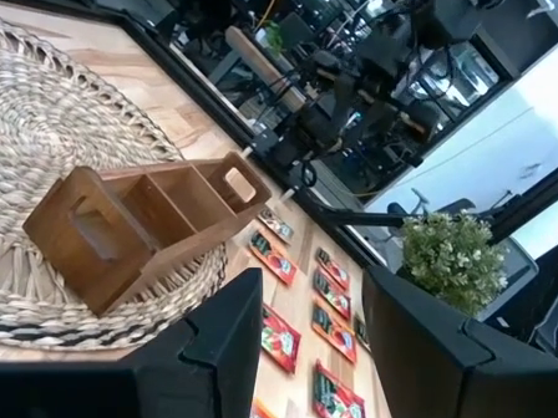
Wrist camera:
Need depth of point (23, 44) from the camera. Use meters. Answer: 0.410 m
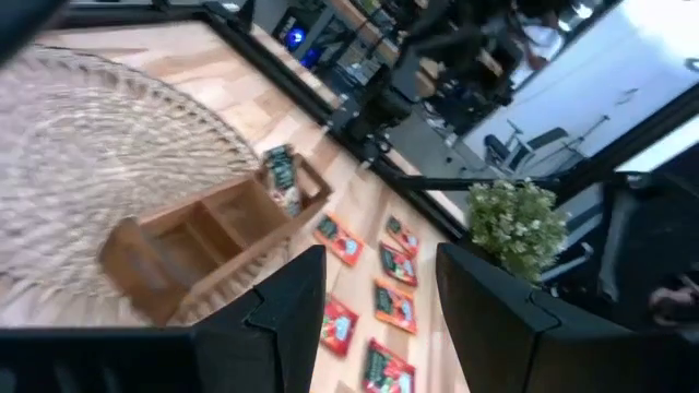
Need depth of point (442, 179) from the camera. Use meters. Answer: 0.721 m
